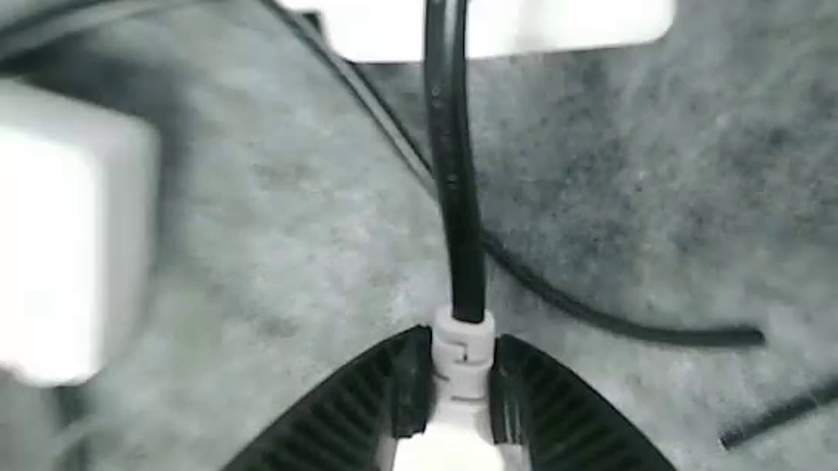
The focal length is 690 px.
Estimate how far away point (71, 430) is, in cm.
15.6
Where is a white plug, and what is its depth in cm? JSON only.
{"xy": [77, 159], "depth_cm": 10.8}
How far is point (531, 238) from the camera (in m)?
0.135
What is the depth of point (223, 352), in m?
0.147
